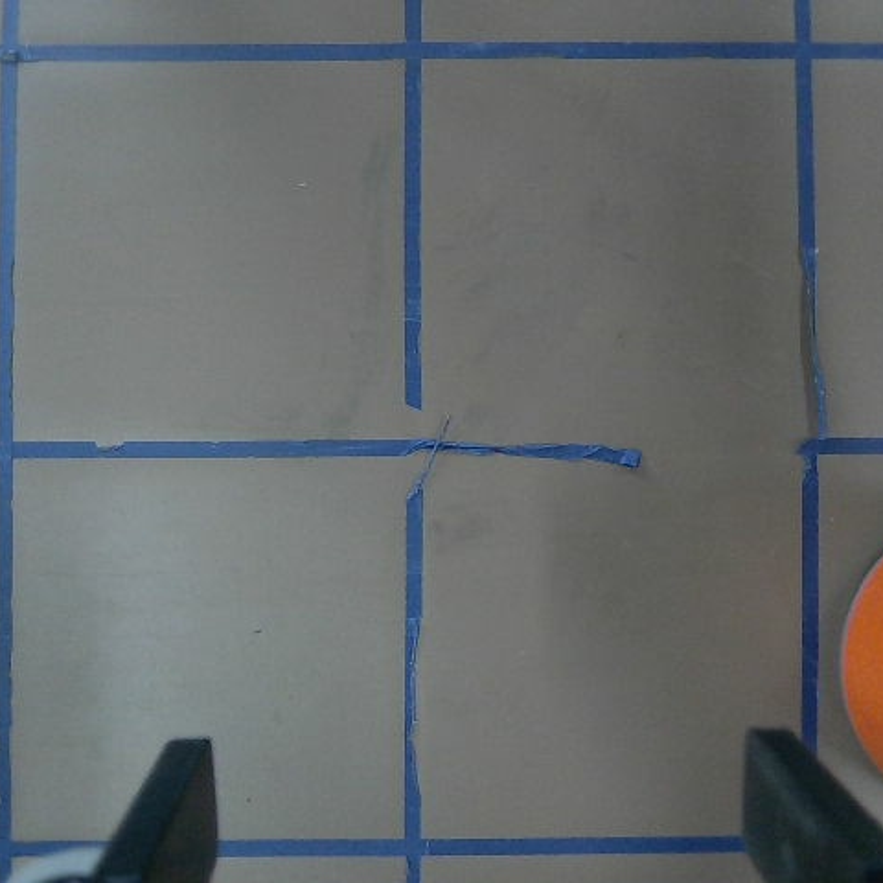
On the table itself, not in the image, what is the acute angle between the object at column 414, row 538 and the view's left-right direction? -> approx. 90 deg
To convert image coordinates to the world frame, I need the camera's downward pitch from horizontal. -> approx. 88 deg
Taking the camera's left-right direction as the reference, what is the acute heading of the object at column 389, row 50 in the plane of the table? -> approx. 0 deg
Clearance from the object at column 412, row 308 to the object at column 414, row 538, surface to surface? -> approx. 1.8 inches
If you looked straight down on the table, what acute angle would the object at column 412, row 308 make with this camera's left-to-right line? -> approx. 90 deg
